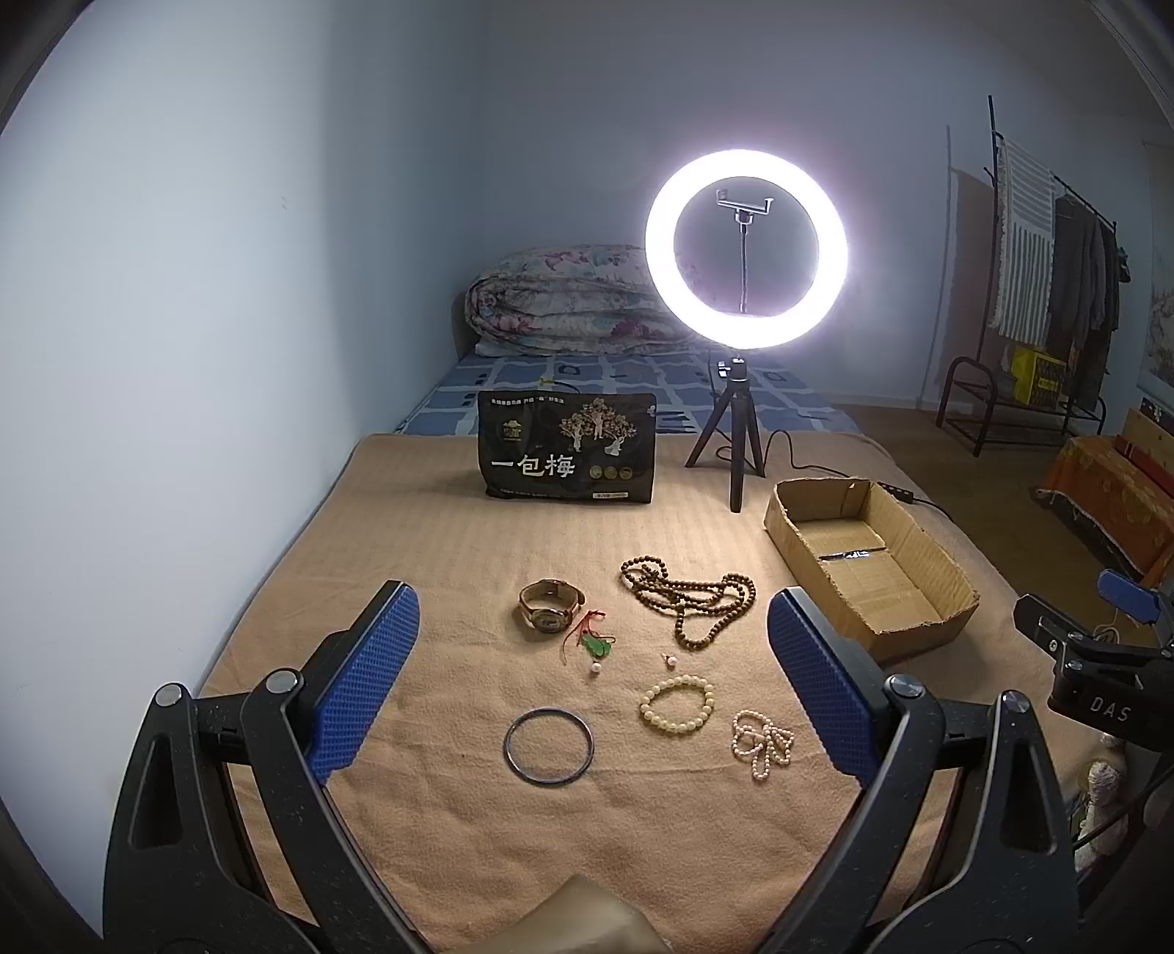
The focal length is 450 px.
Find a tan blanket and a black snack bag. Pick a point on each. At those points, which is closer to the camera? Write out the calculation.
Tan blanket: pixel (670, 823), depth ≈ 24.3 cm
Black snack bag: pixel (556, 445), depth ≈ 59.9 cm
Depths: 24.3 < 59.9
Closer: tan blanket
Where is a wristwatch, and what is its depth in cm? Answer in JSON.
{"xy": [569, 597], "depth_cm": 44.6}
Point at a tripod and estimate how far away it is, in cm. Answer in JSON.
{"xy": [743, 419], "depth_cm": 59.6}
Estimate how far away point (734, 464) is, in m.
0.608
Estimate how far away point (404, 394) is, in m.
0.933
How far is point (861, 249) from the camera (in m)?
1.591
